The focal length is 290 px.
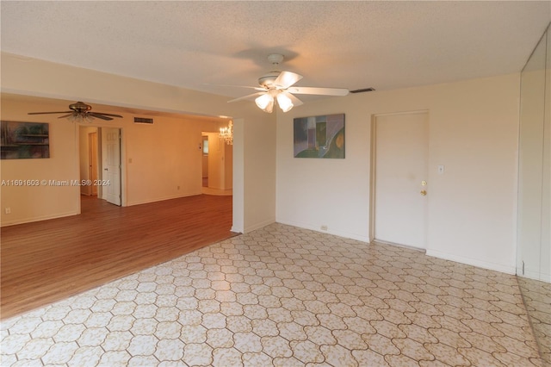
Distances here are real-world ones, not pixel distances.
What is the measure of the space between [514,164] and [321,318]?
3.00 metres

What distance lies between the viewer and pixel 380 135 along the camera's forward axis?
15.3 feet

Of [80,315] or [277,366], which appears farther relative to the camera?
[80,315]

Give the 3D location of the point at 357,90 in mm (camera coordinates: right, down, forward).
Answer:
(1257, -1415, 4379)

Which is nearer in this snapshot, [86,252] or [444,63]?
[444,63]

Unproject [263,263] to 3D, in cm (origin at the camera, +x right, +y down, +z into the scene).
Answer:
(-16, 107, 384)

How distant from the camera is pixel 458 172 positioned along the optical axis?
3.86m

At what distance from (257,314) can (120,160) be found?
6600mm

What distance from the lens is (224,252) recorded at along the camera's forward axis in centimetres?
422

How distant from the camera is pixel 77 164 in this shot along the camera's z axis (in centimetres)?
661

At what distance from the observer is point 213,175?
438 inches

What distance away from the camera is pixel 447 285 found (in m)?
3.24

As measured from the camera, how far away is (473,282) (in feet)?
10.9

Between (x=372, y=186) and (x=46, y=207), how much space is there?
6.67 m

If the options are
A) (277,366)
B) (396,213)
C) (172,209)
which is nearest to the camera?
(277,366)

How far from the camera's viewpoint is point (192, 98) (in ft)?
14.0

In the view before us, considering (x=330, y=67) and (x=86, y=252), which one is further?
(x=86, y=252)

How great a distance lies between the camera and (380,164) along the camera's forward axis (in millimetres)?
4711

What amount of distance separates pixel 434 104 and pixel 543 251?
2.27m

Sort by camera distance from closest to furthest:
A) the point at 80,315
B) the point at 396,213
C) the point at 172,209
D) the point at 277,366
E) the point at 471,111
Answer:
1. the point at 277,366
2. the point at 80,315
3. the point at 471,111
4. the point at 396,213
5. the point at 172,209

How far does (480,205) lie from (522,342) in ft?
6.17

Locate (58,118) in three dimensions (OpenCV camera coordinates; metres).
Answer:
(-4.58, -1.38, 6.06)

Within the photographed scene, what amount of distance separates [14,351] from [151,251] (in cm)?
216
